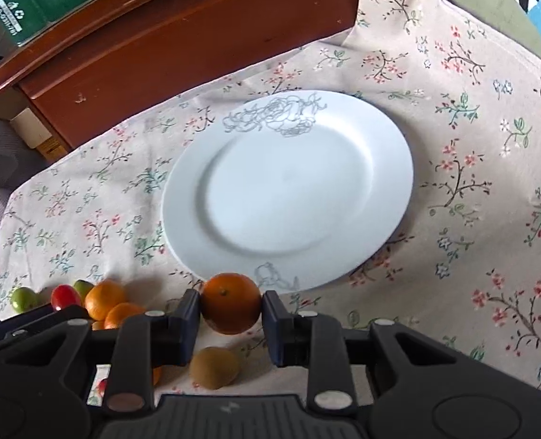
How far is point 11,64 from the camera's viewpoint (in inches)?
11.13

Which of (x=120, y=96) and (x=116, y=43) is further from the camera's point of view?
(x=120, y=96)

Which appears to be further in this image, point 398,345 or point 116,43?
point 116,43

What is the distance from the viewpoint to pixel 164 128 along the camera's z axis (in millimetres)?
366

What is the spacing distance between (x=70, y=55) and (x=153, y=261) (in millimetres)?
249

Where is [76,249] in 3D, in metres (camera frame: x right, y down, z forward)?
(-0.194, 0.031, 0.317)

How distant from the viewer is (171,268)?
0.268m

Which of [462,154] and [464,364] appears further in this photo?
[462,154]

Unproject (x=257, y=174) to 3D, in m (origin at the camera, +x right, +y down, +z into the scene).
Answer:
(-0.010, -0.037, 0.292)

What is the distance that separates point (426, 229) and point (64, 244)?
339 mm

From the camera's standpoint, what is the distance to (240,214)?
0.896ft

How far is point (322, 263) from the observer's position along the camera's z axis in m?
0.221

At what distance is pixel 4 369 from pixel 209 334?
0.179m

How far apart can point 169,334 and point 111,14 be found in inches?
12.73

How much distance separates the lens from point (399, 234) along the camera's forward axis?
225mm

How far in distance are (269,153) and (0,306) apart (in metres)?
0.337

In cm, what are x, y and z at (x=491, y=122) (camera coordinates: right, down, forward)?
(18.2, -7.6, 23.9)

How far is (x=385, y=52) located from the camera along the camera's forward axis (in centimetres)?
33.5

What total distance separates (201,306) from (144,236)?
0.580 ft

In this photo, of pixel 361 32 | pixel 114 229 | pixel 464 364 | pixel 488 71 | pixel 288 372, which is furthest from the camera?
pixel 361 32

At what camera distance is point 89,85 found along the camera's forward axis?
1.140 ft

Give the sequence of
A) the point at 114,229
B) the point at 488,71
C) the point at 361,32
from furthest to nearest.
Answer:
the point at 361,32
the point at 114,229
the point at 488,71

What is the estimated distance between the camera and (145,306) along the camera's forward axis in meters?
0.254
